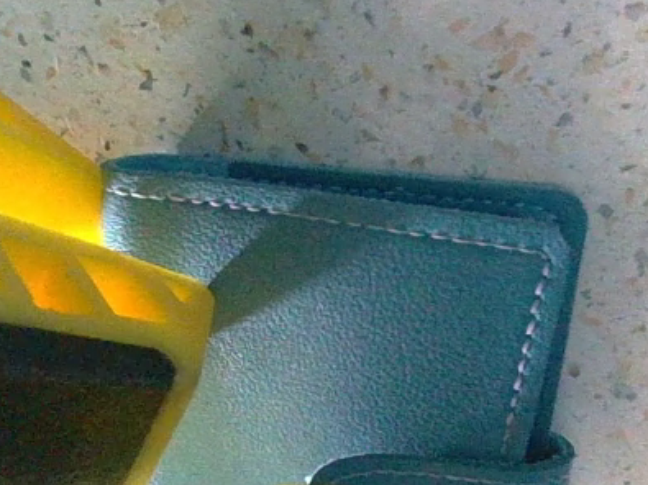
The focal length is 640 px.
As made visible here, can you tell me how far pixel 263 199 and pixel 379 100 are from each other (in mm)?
26

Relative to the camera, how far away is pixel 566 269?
0.283ft

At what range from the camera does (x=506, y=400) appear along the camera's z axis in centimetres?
9.2

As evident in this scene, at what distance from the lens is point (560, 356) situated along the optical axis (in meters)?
0.10

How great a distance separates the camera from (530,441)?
0.316ft

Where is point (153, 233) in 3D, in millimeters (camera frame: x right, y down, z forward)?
(-27, -1, 99)

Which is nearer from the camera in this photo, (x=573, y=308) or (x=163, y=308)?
(x=163, y=308)

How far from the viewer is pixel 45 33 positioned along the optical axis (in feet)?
0.37

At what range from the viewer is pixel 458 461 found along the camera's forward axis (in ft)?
0.31

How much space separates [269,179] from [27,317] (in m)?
0.06

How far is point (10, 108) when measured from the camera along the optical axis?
0.338 feet

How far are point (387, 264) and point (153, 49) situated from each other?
0.06 m

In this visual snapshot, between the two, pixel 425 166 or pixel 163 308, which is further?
pixel 425 166

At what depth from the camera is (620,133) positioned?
9.6 cm

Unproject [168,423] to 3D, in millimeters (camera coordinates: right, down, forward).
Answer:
(-17, 20, 70)

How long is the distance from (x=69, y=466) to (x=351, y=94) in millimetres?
69

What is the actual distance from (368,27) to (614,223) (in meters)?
0.05

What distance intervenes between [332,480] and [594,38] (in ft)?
0.25

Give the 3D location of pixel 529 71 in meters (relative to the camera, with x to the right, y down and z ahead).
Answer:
(0.030, -0.025, 0.097)

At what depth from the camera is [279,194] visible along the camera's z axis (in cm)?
9.3
